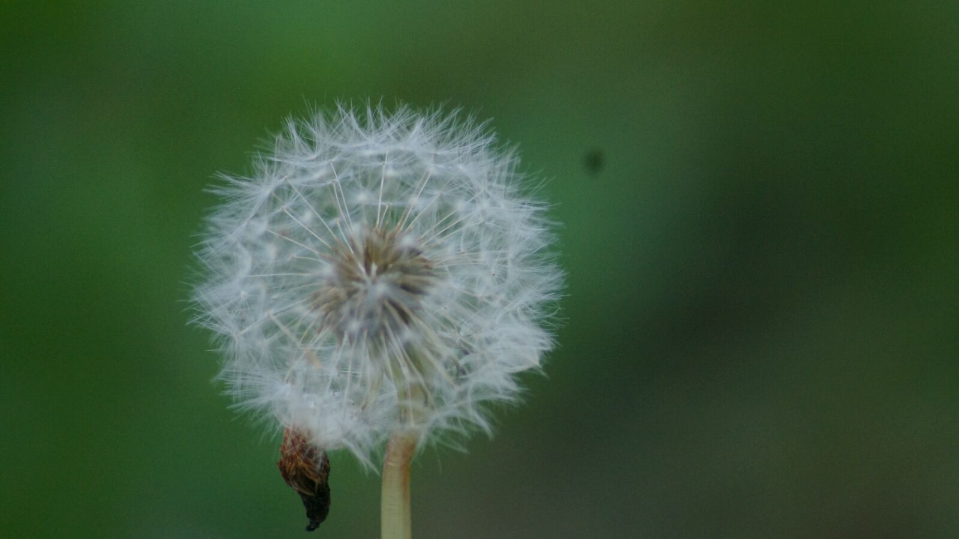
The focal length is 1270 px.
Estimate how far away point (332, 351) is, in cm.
14.3
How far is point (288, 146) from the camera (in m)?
0.161
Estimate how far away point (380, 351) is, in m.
0.139
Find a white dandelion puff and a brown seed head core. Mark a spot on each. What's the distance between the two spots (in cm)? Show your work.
White dandelion puff: pixel (379, 276), depth ≈ 13.9 cm
Brown seed head core: pixel (374, 285), depth ≈ 13.7 cm
Difference across the image ≈ 0.1 cm
Depth difference = 13.9 - 13.7 = 0.2 cm
Total distance = sqrt(difference across the image^2 + depth difference^2) = sqrt(0.1^2 + 0.2^2) = 0.2 cm
